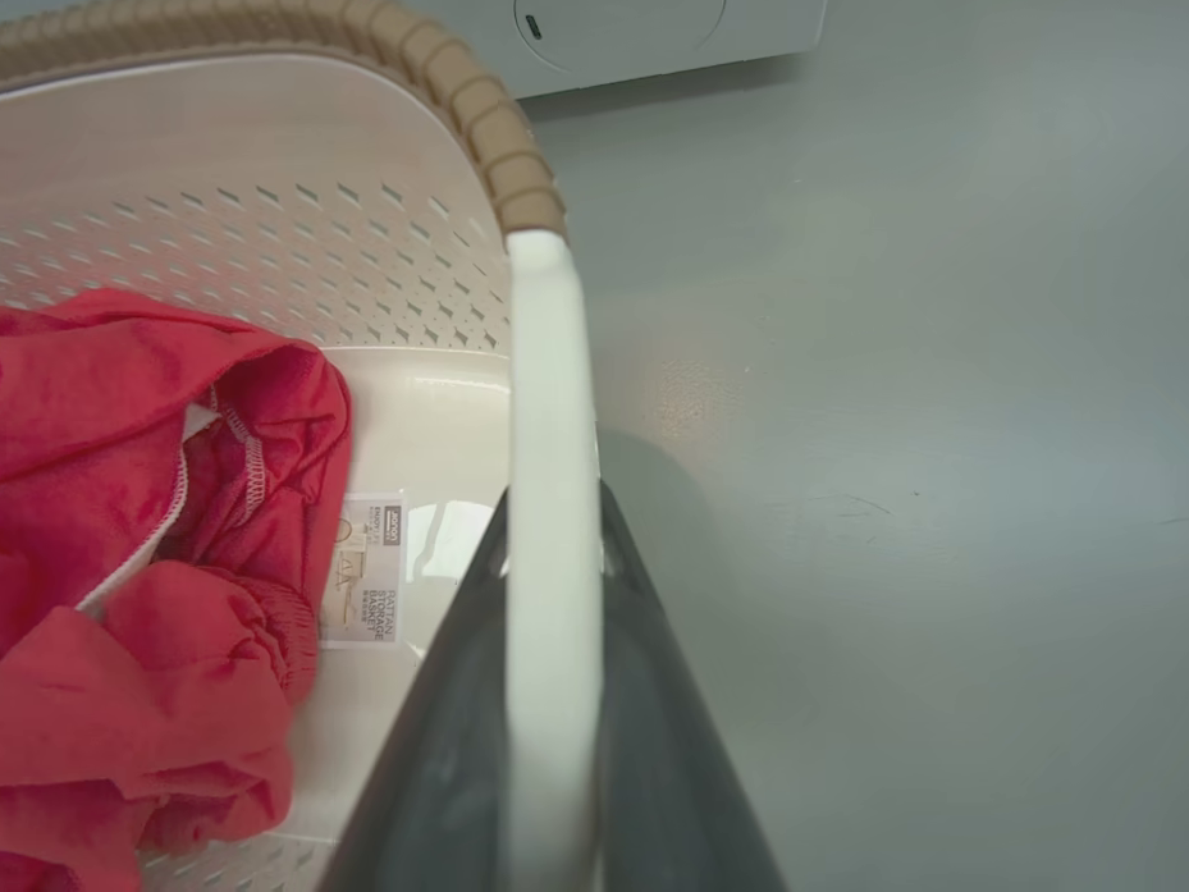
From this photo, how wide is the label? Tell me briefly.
I'd estimate 1.0 inches.
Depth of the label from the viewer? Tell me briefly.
Around 8.6 inches.
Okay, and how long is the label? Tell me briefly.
My estimate is 2.0 inches.
